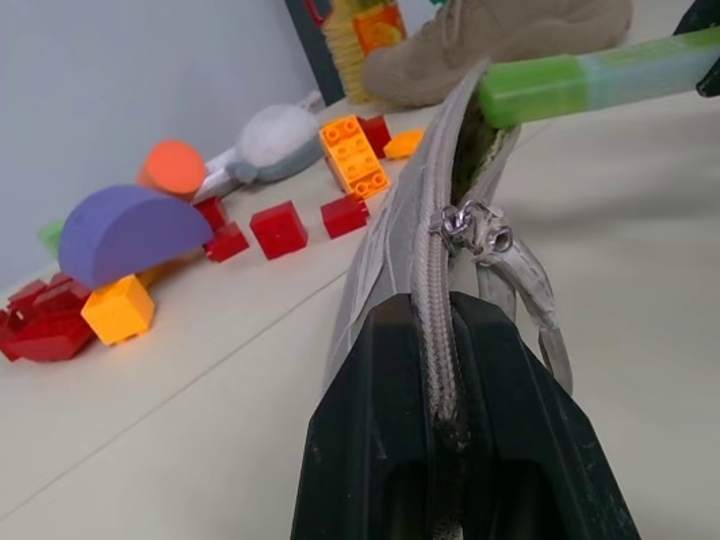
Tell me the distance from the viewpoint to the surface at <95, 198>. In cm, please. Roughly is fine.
about 38cm

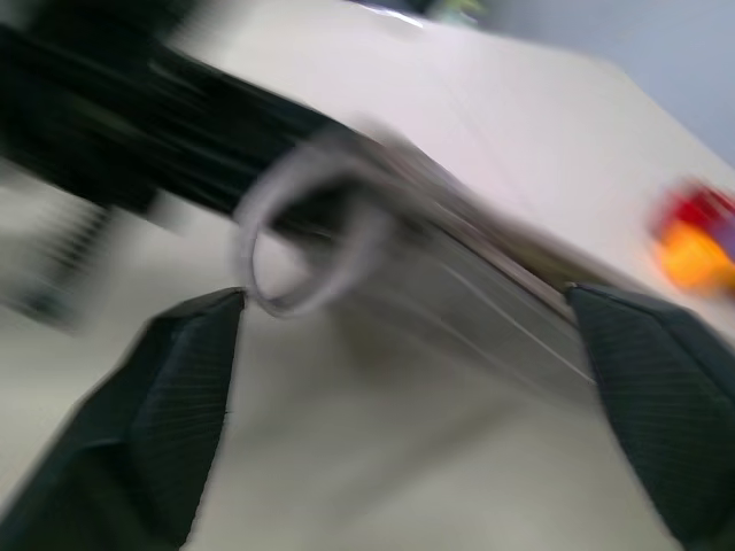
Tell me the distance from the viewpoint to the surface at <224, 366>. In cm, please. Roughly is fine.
about 9cm

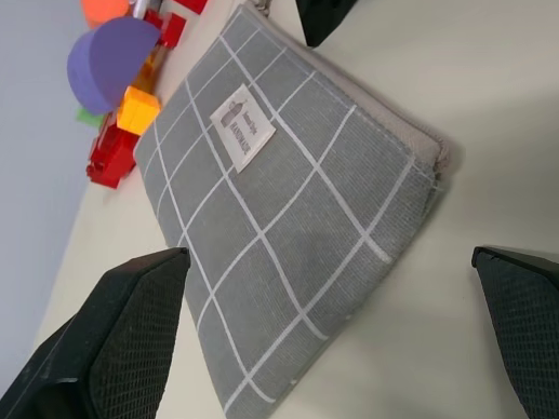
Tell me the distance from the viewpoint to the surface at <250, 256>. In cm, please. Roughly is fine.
about 16cm

